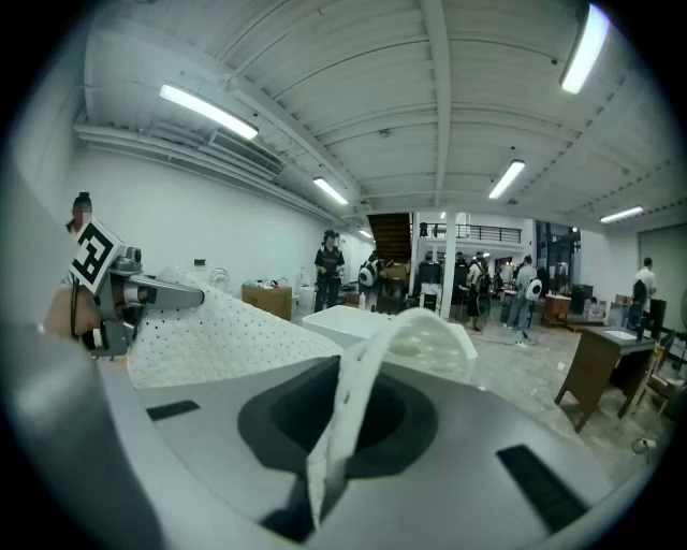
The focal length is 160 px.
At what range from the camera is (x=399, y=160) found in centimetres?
229.5

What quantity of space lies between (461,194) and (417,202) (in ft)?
3.641

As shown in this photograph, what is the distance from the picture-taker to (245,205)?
9.034 feet

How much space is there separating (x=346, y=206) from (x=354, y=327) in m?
3.674

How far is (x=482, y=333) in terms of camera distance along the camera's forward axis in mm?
2541

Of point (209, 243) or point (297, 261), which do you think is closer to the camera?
point (209, 243)

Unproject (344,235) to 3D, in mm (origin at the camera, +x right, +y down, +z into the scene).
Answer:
(-45, -1536, 6258)

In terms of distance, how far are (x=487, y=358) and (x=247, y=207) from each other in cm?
492.0

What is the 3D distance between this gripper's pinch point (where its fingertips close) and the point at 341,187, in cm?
396.1

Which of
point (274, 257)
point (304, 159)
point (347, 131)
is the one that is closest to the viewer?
point (347, 131)

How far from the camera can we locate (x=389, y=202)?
404.9 cm

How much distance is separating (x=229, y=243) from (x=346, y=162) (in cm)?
254.6

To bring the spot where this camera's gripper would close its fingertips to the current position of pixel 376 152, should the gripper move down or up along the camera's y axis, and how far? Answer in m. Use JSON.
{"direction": "up", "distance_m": 1.966}

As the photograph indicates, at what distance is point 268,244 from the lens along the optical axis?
3.348m

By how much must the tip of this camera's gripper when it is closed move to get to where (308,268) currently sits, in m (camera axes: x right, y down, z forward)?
(-1.050, -0.249, 4.498)

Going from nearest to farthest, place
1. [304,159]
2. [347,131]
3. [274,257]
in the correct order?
[347,131] < [304,159] < [274,257]

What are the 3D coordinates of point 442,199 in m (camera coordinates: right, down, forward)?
(2.402, -1.861, 3.425)

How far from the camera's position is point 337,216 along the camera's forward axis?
478.7 cm

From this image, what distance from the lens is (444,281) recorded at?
3.501 meters

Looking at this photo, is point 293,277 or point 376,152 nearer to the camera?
point 376,152

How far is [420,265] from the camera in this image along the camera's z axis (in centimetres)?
404.6

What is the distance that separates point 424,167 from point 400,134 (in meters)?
0.916

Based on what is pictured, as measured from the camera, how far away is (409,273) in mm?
4327

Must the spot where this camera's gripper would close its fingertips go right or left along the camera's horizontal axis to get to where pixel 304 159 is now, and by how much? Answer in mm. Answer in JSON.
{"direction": "left", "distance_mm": 696}

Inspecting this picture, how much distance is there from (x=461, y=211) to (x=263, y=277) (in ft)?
16.101

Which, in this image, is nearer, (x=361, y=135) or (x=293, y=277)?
(x=361, y=135)

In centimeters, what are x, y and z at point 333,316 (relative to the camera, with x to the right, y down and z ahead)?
(-14.1, 49.3, 187.9)
